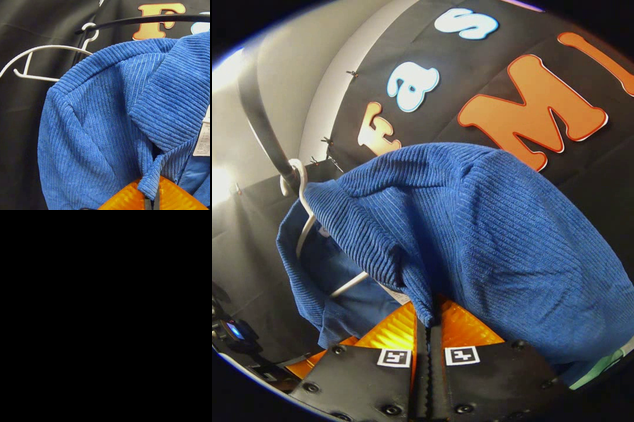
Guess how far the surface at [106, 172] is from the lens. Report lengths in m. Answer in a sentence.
Its depth is about 0.132 m.
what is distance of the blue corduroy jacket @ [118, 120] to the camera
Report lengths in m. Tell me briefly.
About 0.134 m from the camera.
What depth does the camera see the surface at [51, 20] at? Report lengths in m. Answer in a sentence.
It's 0.590 m away.
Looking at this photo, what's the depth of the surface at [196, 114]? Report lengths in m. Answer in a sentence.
That's 0.095 m.
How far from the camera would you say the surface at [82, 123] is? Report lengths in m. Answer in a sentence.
That's 0.139 m.
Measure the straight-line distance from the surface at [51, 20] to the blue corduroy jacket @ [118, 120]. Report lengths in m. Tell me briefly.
About 0.732 m, straight-line.
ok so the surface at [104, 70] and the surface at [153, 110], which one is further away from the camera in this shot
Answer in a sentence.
The surface at [104, 70] is further.
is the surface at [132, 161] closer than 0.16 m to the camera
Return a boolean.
True
